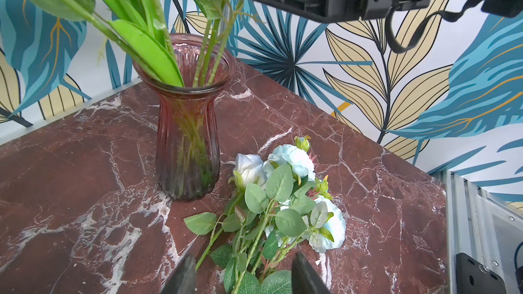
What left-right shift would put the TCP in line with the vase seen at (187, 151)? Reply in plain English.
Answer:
About 0.071 meters left.
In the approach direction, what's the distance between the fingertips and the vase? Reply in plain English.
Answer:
0.168 meters.
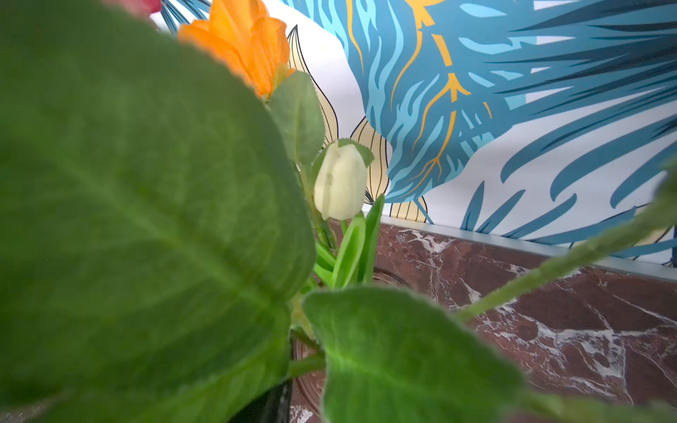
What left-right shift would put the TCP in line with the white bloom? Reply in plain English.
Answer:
About 0.005 meters right.
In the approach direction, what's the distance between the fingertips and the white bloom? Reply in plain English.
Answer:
0.058 meters.
